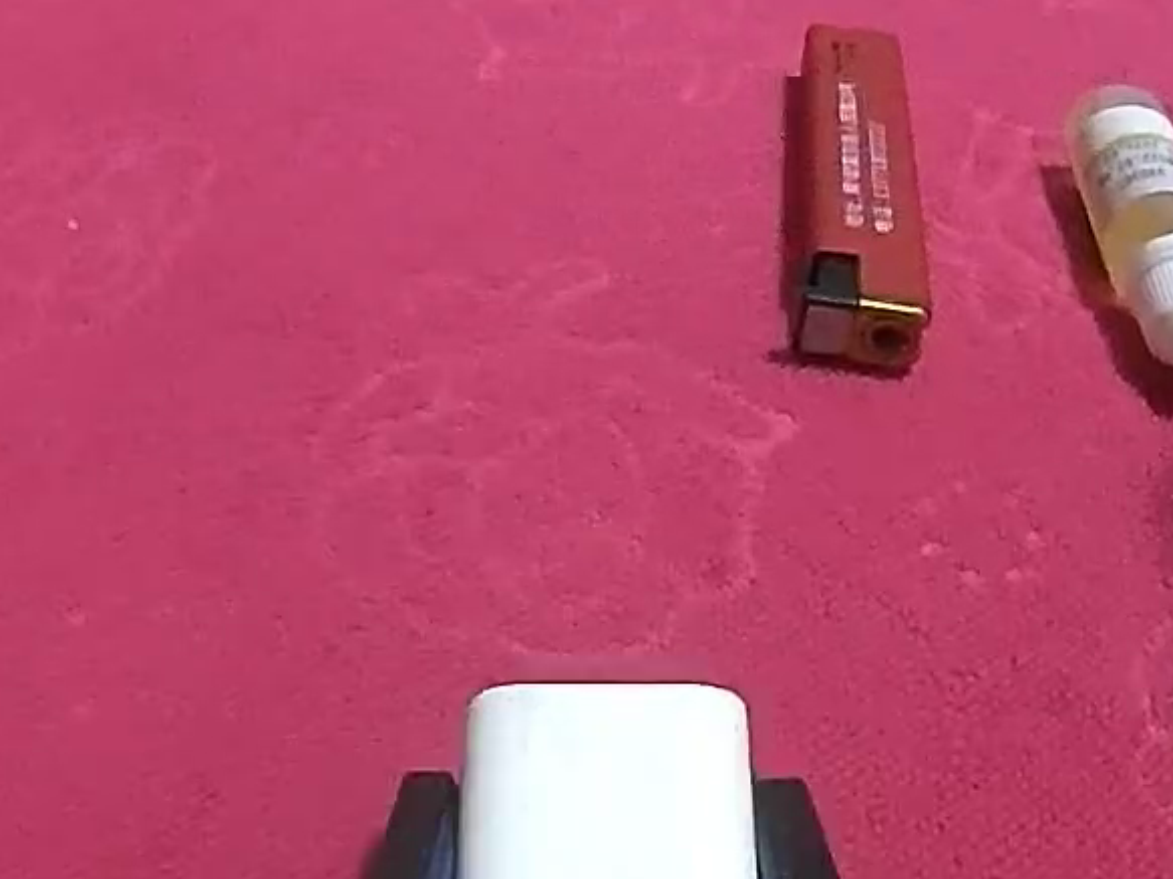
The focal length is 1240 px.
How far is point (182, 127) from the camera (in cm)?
20.1
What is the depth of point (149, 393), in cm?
16.2
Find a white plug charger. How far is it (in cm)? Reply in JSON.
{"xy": [602, 859], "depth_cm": 9.9}
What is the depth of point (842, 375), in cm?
17.0
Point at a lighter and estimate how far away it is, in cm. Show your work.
Location: (852, 198)
Edge pixels: (785, 198), (920, 198)
Apparent size = 920 - 785 = 135 px
True size ≈ 2.0 cm
Distance from the camera = focal length * true size / apparent size = 1240 * 2.0 / 135 = 18.4 cm
